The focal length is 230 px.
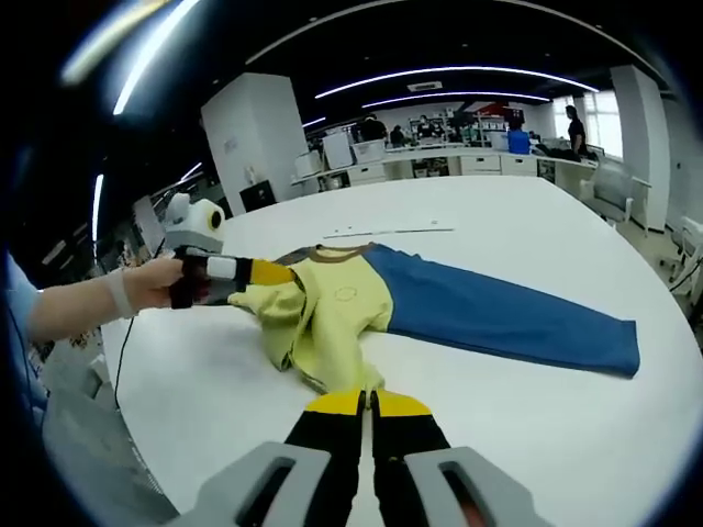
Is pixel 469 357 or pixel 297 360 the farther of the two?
pixel 297 360

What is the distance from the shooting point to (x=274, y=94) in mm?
2195

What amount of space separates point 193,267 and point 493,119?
7082 mm

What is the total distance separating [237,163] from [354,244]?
9.261ft

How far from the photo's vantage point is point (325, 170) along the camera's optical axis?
7.804 ft

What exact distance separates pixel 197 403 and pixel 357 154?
2.427 metres

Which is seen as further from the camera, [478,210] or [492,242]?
[478,210]

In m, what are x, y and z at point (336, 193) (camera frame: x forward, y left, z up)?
(1.007, 0.121, 0.402)

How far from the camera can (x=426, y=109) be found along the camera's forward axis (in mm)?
4667

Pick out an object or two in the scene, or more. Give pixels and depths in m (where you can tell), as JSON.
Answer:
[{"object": "shirt", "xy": [335, 302]}, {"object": "strip", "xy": [385, 231], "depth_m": 0.485}]

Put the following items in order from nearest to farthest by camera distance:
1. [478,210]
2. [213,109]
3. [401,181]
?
[478,210] < [401,181] < [213,109]

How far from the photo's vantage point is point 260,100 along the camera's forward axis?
2031 millimetres

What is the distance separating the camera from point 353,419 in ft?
0.255

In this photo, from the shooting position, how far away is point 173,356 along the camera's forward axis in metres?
0.278

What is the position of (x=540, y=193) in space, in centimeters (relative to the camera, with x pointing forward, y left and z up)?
(53.7, -56.3, 27.8)

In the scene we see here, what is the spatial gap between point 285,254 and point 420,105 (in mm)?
6377

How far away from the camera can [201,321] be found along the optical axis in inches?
13.80

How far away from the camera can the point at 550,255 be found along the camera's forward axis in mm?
282
